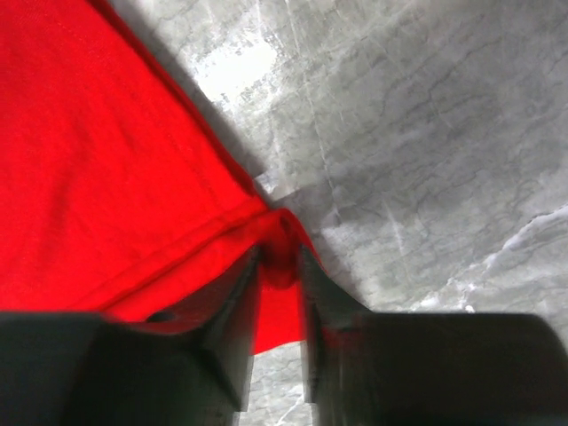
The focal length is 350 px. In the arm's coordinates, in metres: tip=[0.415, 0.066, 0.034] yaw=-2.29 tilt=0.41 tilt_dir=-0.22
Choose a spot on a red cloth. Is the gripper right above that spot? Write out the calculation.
Red cloth: pixel (129, 208)
Going straight down, the gripper lands at: (282, 244)
Offset right in the image ≈ -0.078 m
Offset up in the image ≈ 0.007 m
Image right, in the arm's axes = (cos(yaw), sin(yaw)) = (cos(-2.29), sin(-2.29)) = (-0.659, -0.752)
Image up, in the arm's axes = (-sin(yaw), cos(yaw)) = (0.752, -0.659)
Move = offset right × image right + offset up × image up = -0.078 × (-0.659, -0.752) + 0.007 × (0.752, -0.659) = (0.057, 0.054) m
Target = tip + move = (0.415, 0.066) + (0.057, 0.054) = (0.472, 0.120) m
Length of the move = √(0.057² + 0.054²) = 0.079 m
Lined up (within 0.02 m)? 0.079 ≥ 0.02, so no
